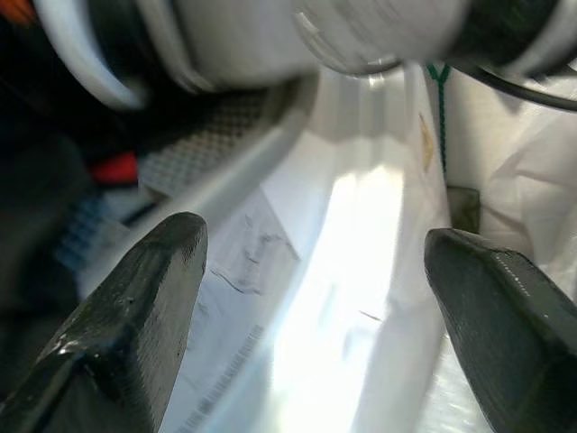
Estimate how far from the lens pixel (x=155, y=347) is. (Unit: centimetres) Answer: It's 6.5cm away.
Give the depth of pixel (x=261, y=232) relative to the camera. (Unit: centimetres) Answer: 18.1cm or so.
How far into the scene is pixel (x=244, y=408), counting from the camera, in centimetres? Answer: Roughly 15.8cm from the viewpoint.
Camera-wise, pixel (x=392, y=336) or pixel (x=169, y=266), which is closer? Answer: Pixel (x=169, y=266), it seems.
